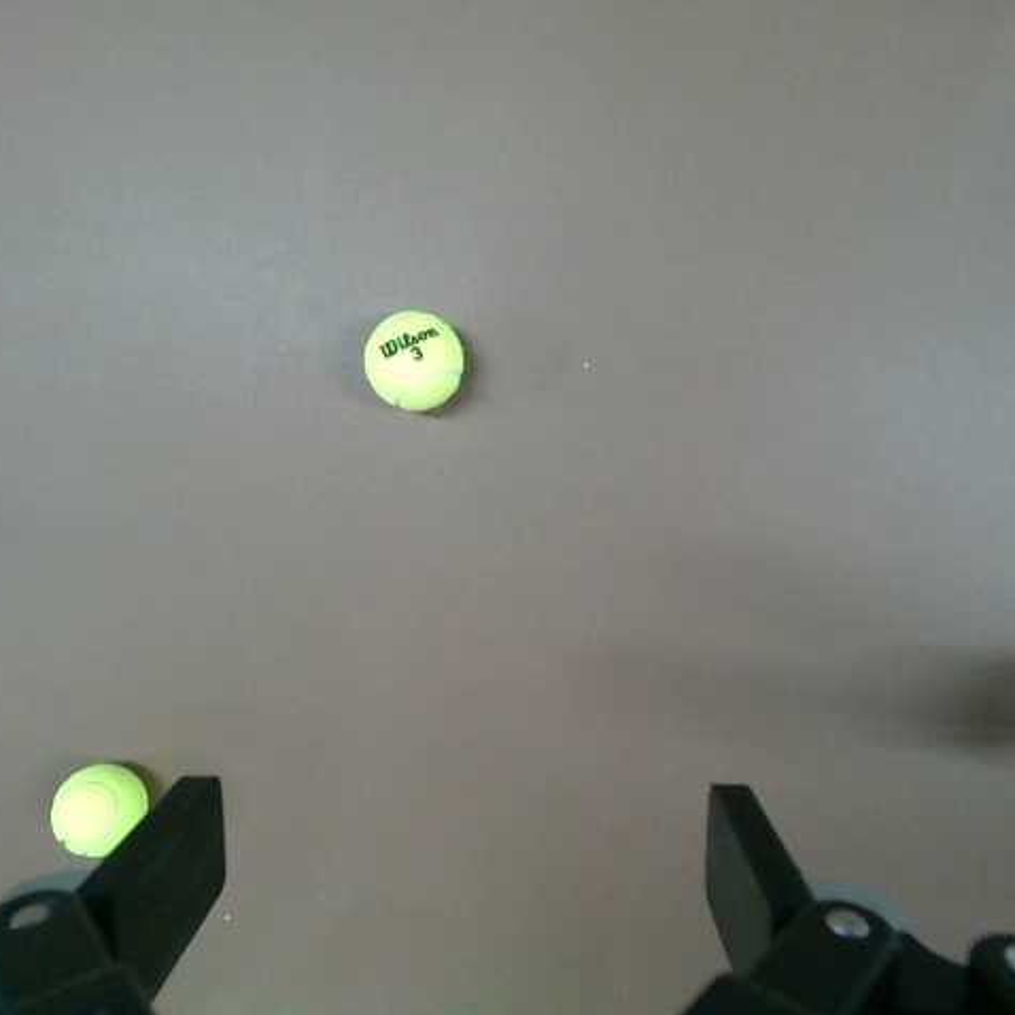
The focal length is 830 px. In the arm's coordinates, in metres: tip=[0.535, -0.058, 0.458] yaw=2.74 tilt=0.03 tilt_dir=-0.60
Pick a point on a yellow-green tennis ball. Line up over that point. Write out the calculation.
Yellow-green tennis ball: at (415, 355)
Going straight down, the gripper lands at: (526, 550)
Error right in the picture: about -0.071 m
Error up in the picture: about 0.141 m
Picture right, in the arm's axes = (cos(yaw), sin(yaw)) = (cos(2.74), sin(2.74)) = (-0.920, 0.391)
Picture up, in the arm's axes = (-sin(yaw), cos(yaw)) = (-0.391, -0.920)
Move = error right * picture right + error up * picture up = -0.071 * (-0.920, 0.391) + 0.141 * (-0.391, -0.920) = (0.010, -0.157) m
Target = tip + move = (0.535, -0.058) + (0.010, -0.157) = (0.545, -0.215) m
Length of the move = sqrt(0.010^2 + (-0.157)^2) = 0.157 m
Lined up to begin with (within 0.02 m)? 0.157 >= 0.02, so no
